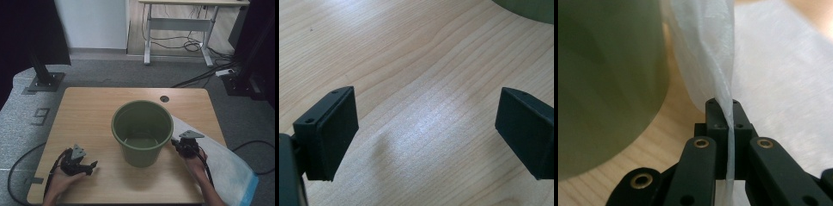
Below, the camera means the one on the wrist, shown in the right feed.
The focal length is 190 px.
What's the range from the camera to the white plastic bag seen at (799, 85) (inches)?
6
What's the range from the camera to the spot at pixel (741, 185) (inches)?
4
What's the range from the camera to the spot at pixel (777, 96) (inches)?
6
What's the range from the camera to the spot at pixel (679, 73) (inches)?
7
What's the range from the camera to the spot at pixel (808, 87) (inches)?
6
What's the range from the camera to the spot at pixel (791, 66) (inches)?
7
